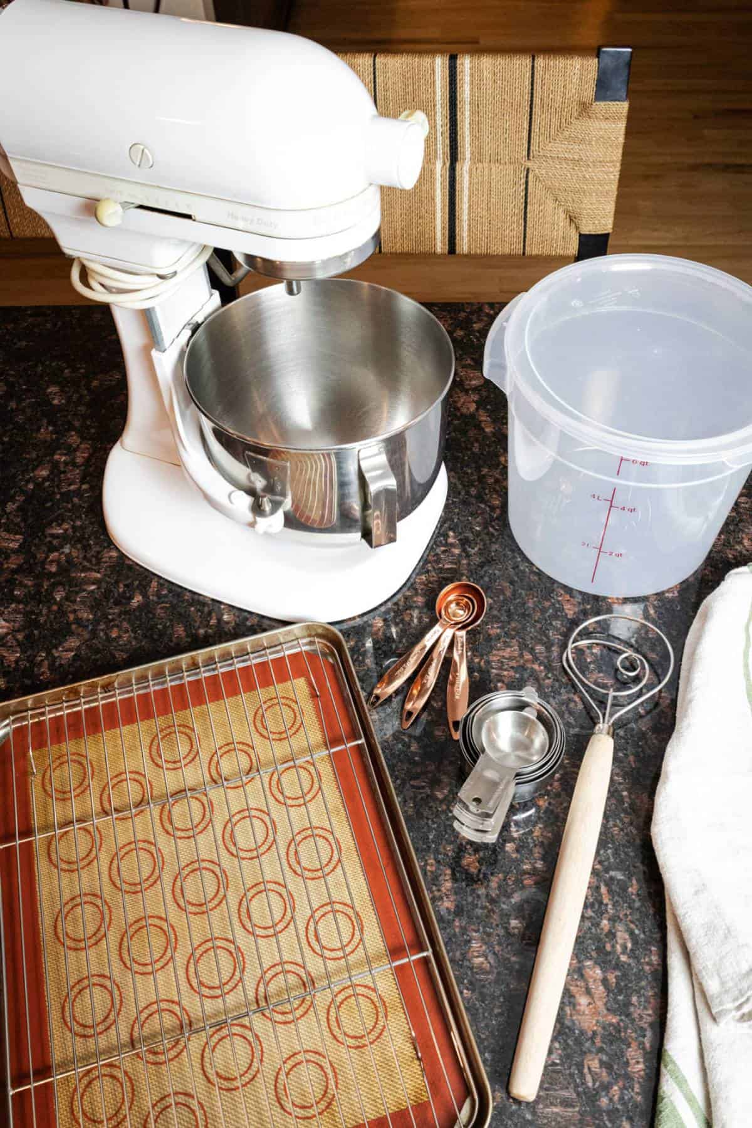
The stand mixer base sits 1066 mm from the camera.
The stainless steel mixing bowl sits 1129 mm from the camera.
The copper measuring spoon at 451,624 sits 1044 mm from the camera.
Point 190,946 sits 895 mm from the camera.
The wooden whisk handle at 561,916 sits 888 mm from the camera.
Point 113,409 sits 1229 mm from the camera.
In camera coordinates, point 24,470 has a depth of 1182 mm.
